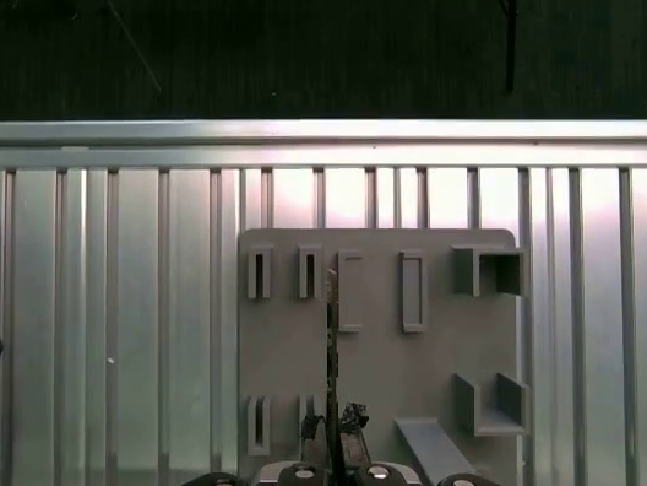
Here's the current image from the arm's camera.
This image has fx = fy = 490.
1. Camera distance of the grey slotted holder seen at (x=380, y=351)? In inches, please. Round it. Reply in plain English.
It's 14 in away.
2. Range to the point at (x=197, y=211)? In inches, please. Round it. Reply in plain English.
The camera is 14 in from the point at (x=197, y=211).
3. Depth estimate for the point at (x=349, y=201), please. In inches, please. Round it. Reply in plain English.
I'd say 15 in.
4. Estimate how far from the lens the point at (x=612, y=69) is. In inches, please. Round it. Reply in plain English.
The depth is 47 in.
5. What distance separates the point at (x=130, y=287) from the camera? In inches, please. Round it. Reply in plain English.
The depth is 14 in.
